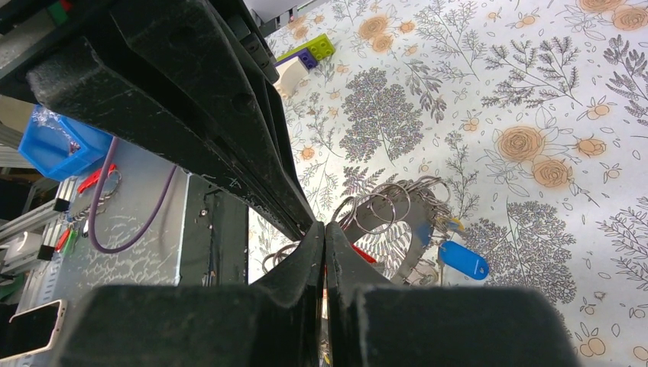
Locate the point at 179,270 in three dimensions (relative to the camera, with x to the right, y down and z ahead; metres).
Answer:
(-0.212, 0.119, 0.473)

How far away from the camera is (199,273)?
452 millimetres

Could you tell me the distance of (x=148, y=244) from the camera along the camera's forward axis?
0.53m

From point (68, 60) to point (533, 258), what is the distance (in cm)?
32.5

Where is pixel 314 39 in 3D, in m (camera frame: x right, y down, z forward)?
(-0.019, -0.219, 0.488)

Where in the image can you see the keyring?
(413, 237)

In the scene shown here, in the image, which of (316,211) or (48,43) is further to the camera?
(316,211)

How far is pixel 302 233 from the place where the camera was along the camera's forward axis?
169mm

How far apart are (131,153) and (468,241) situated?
26.09 inches

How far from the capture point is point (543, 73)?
337mm

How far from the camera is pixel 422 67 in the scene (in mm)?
413

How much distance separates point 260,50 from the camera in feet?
0.48

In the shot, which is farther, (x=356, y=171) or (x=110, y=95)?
(x=356, y=171)

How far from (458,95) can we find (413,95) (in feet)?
0.17

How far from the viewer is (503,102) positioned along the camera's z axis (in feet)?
1.13

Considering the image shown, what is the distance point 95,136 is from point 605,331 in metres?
0.85

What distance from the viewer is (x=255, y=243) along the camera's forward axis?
1.410 ft

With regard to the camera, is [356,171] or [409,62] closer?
[356,171]
